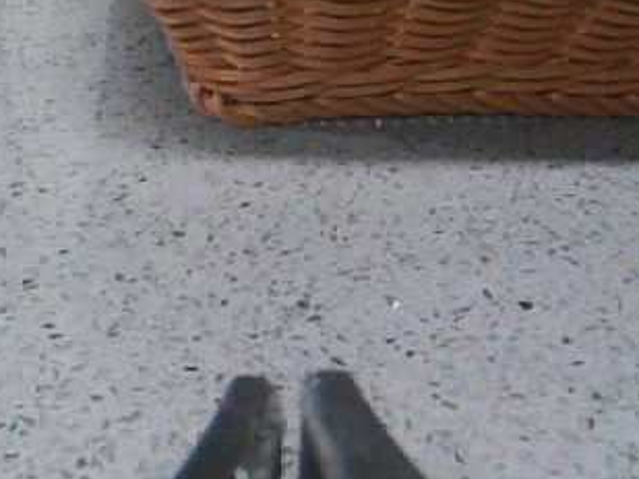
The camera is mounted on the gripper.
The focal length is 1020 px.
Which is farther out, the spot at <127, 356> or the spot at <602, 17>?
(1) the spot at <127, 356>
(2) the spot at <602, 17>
(2) the spot at <602, 17>
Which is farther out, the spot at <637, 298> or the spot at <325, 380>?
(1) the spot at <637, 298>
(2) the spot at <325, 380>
(1) the spot at <637, 298>
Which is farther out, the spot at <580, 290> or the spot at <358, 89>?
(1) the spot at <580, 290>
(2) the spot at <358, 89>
(2) the spot at <358, 89>
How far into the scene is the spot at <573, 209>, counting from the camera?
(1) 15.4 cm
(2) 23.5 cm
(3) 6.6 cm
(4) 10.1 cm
(2) 23.5 cm
